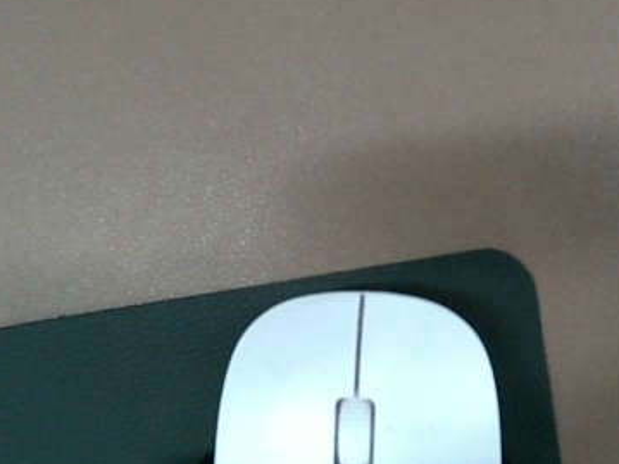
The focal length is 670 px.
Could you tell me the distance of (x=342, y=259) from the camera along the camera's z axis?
0.150m

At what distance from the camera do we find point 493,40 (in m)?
0.144

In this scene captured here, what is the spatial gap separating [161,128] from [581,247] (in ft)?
0.320

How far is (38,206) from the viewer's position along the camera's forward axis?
16.2 cm

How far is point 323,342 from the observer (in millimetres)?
132

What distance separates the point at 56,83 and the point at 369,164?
0.241 ft

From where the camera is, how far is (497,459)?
125 mm

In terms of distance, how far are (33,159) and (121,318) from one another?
0.041 meters

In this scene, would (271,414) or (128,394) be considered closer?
(271,414)

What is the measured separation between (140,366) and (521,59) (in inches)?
4.32

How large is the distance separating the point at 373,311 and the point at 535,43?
0.068 meters

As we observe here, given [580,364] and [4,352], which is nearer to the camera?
[580,364]

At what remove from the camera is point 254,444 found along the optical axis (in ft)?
0.430

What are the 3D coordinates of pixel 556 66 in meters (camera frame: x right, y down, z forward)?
(0.054, -0.036, 0.141)

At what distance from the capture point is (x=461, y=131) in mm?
145

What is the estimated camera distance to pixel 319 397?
0.427 ft

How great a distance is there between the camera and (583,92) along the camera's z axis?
0.140 meters

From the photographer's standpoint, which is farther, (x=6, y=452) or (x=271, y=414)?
(x=6, y=452)

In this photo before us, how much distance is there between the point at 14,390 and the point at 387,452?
0.090 m

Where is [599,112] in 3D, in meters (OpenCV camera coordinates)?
(0.063, -0.026, 0.140)

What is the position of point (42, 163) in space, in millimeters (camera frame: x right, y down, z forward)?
(-60, -15, 162)
